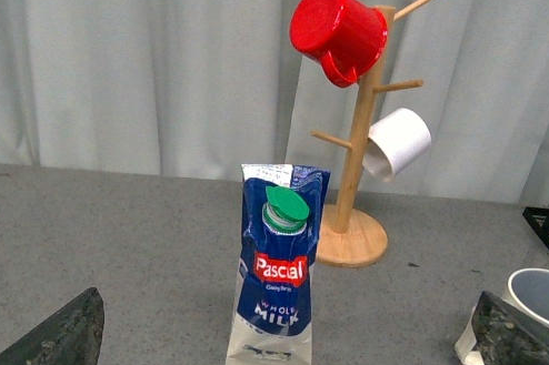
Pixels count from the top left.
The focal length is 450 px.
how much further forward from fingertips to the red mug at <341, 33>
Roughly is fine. Around 36 cm to go.
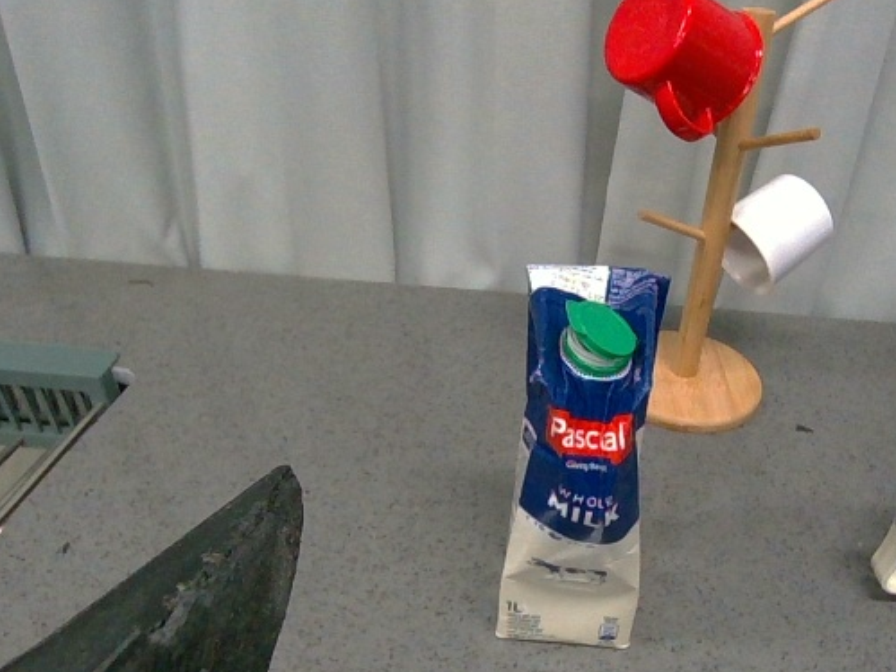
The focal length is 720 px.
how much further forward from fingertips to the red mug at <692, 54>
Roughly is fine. Around 36 cm to go.
